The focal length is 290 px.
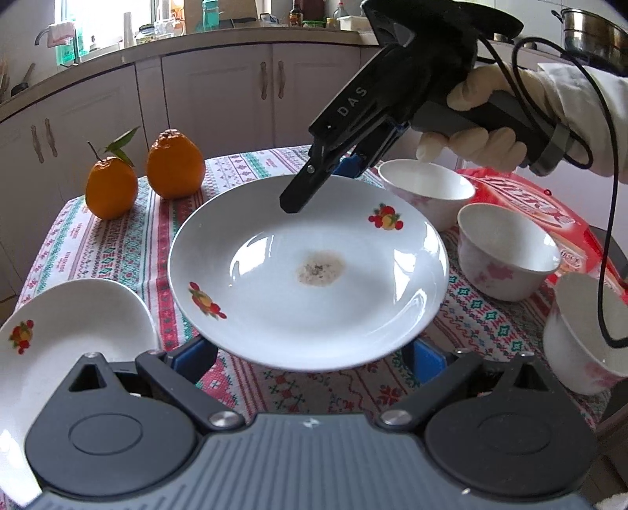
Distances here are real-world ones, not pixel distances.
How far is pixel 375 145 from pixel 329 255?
11.0 cm

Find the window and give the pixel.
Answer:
(105, 23)

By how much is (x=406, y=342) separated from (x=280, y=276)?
10.2cm

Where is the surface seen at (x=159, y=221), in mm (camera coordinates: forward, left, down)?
(317, 183, -52)

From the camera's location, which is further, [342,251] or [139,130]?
[139,130]

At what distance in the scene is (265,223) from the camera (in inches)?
8.85

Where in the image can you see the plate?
[308, 270]

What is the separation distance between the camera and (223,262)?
0.196 metres

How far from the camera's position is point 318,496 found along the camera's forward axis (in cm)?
3.9

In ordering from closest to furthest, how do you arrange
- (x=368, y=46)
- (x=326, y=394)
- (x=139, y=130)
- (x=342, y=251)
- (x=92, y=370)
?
1. (x=92, y=370)
2. (x=326, y=394)
3. (x=342, y=251)
4. (x=139, y=130)
5. (x=368, y=46)

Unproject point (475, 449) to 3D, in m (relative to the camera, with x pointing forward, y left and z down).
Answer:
(0.045, -0.034, 0.039)

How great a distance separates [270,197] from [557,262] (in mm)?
254

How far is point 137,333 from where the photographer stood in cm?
17.1

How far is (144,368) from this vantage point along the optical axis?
0.077 m

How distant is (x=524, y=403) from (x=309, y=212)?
0.201 metres

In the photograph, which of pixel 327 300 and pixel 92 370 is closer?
pixel 92 370

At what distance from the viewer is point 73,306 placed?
17.8 cm

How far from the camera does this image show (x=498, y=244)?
10.13 inches

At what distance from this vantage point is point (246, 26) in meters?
0.998
